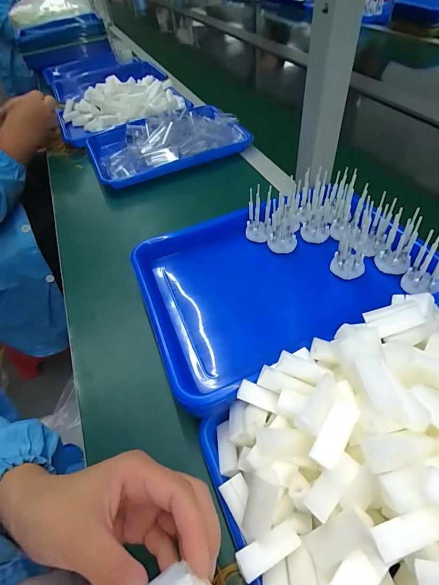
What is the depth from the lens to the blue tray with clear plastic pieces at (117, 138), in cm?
73.0
